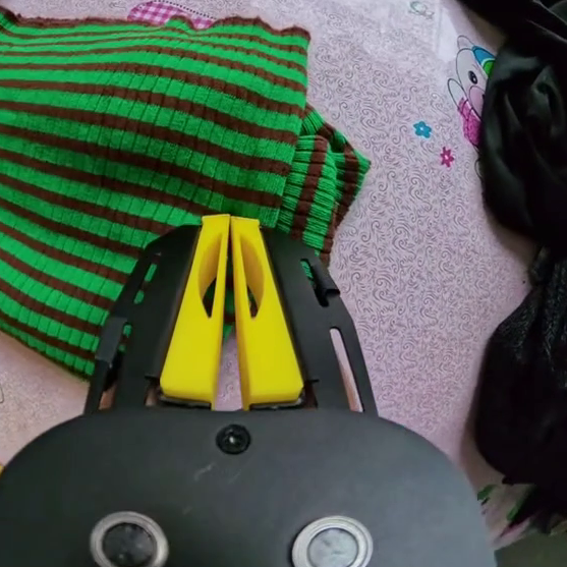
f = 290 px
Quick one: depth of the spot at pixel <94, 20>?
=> 6.2 inches
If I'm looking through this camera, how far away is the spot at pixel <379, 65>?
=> 8.2 inches
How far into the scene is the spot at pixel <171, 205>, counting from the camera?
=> 6.7 inches
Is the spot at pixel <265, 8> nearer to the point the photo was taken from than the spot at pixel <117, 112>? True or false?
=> False
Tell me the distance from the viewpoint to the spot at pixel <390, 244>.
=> 9.1 inches
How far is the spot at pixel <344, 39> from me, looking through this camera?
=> 7.9 inches
